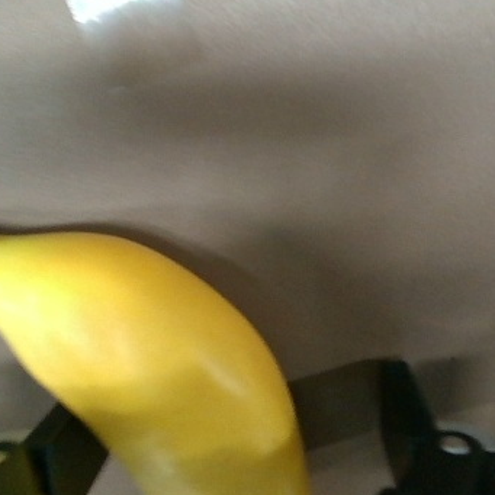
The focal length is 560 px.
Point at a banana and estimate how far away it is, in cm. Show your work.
Position in the image: (122, 333)
Edges: (73, 411), (187, 272)
Apparent span = sqrt((187 - 73)**2 + (411 - 272)**2) = 180 px
Physical span ~ 3.7 cm
Distance = focal length * physical span / apparent span = 560 * 3.7 / 180 = 11.5 cm
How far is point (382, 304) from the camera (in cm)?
14.1
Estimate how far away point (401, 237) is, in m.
0.137
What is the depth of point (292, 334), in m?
0.142
